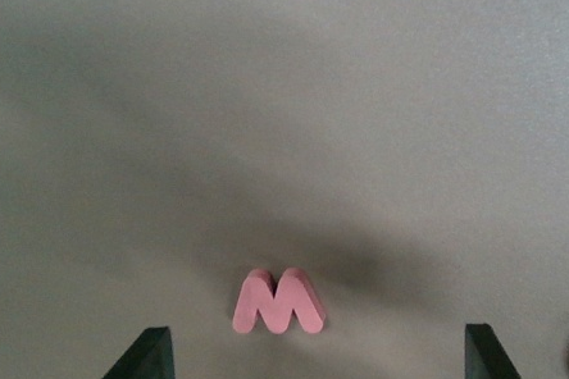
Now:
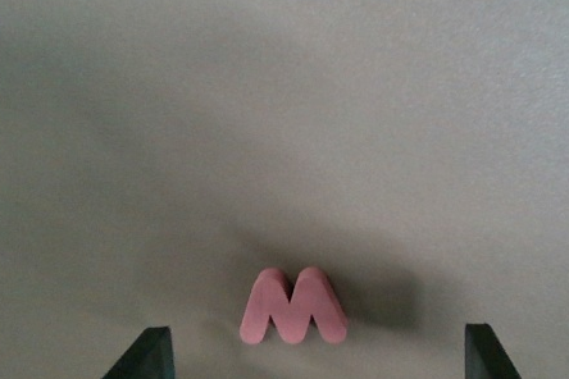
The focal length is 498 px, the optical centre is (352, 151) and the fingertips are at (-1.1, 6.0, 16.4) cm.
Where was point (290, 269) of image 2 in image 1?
[275, 268]
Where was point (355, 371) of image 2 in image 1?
[334, 356]
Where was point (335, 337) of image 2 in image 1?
[313, 328]
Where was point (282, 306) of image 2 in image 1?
[268, 301]
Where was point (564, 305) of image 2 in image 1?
[523, 297]
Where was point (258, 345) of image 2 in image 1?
[247, 333]
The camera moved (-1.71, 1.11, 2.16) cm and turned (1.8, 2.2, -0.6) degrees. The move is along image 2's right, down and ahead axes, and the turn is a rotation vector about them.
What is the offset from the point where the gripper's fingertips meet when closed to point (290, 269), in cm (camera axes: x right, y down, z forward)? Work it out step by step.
Same point in image 1: (275, 268)
Lens distortion: small
With the camera's turn undone = (275, 268) rotated by (-1.8, -2.2, 0.6) degrees = (253, 285)
Parallax in x = 253 − 290 = -37 px
Pixels from centre = 253 − 352 = -99 px
Depth = (focal length × move right − pixels from centre × move ahead) ÷ parallax = (498 × (-1.71) − (-99) × 2.16) ÷ (-37) = (-851.58 − (-213.84)) ÷ (-37) = -637.74 ÷ (-37) = 17.2 cm
Right of the camera = (x − centre x) × depth ÷ focal length = (290 − 352) × 17.2 ÷ 498 = -2.1 cm
Down from the camera = (y − centre y) × depth ÷ focal length = (269 − 151) × 17.2 ÷ 498 = 4.1 cm
From the fingertips = (right, down, depth) − fingertips = (-2.1, 4.1, 17.2) − (-1.1, 6.0, 16.4) = (-1.0, -1.9, 0.8) cm
Would the fingertips close on that exact spot? no
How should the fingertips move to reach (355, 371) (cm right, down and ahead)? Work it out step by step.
Same point in image 1: (334, 356)
Lens distortion: small
With the camera's turn undone = (334, 356) rotated by (-1.8, -2.2, 0.6) degrees = (312, 375)
Parallax in x = 312 − 355 = -43 px
Pixels from centre = 312 − 352 = -40 px
Depth = (focal length × move right − pixels from centre × move ahead) ÷ parallax = (498 × (-1.71) − (-40) × 2.16) ÷ (-43) = (-851.58 − (-86.4)) ÷ (-43) = -765.18 ÷ (-43) = 17.8 cm
Right of the camera = (x − centre x) × depth ÷ focal length = (355 − 352) × 17.8 ÷ 498 = 0.1 cm
Down from the camera = (y − centre y) × depth ÷ focal length = (371 − 151) × 17.8 ÷ 498 = 7.9 cm
From the fingertips = (right, down, depth) − fingertips = (0.1, 7.9, 17.8) − (-1.1, 6.0, 16.4) = (1.2, 1.9, 1.4) cm
Would the fingertips close on that exact spot? no
